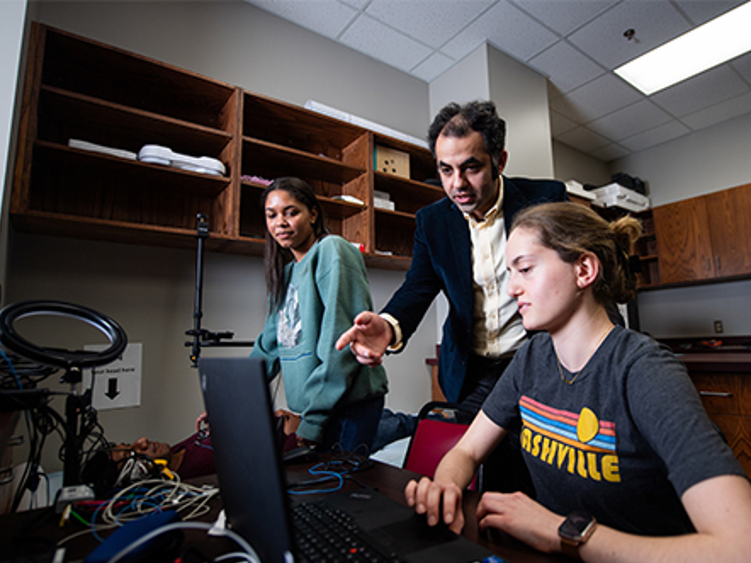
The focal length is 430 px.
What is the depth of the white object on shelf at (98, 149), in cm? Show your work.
Edge pixels: (67, 142), (137, 156)
Real size ≈ 29.7 cm
Size in the image = √((137 − 67)² + (156 − 142)²) = 71 px
Distance from the camera = focal length × real size / size in the image = 430 × 29.7 / 71 = 179.9 cm
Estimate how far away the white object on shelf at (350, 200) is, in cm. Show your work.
Edge pixels: (332, 196), (364, 203)
Real size ≈ 19.5 cm
Size in the image = √((364 − 332)² + (203 − 196)²) = 33 px
Distance from the camera = focal length × real size / size in the image = 430 × 19.5 / 33 = 254.1 cm
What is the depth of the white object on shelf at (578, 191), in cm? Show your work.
Edge pixels: (563, 182), (596, 199)
Real size ≈ 33.9 cm
Size in the image = √((596 − 563)² + (199 − 182)²) = 37 px
Distance from the camera = focal length × real size / size in the image = 430 × 33.9 / 37 = 394.0 cm
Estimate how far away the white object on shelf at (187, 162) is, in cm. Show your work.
Edge pixels: (139, 151), (225, 168)
Real size ≈ 40.9 cm
Size in the image = √((225 − 139)² + (168 − 151)²) = 88 px
Distance from the camera = focal length × real size / size in the image = 430 × 40.9 / 88 = 199.9 cm
